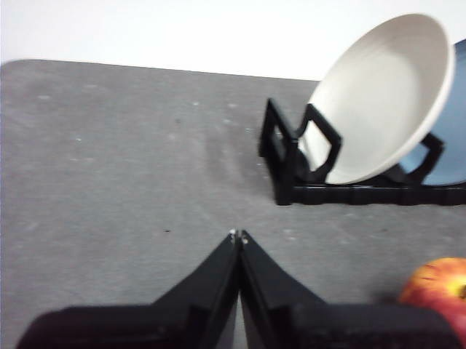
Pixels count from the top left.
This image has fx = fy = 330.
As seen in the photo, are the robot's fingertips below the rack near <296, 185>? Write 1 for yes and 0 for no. 1
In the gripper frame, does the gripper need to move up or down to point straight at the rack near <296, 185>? down
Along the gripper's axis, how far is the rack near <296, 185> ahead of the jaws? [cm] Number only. 21.9
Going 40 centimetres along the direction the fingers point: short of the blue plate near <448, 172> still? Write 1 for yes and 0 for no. 0
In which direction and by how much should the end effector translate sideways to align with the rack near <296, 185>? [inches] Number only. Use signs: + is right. +2.5
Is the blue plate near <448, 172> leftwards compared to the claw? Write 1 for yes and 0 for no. 0
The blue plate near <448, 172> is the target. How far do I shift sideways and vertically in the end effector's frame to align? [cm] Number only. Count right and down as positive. +23.7, +5.7
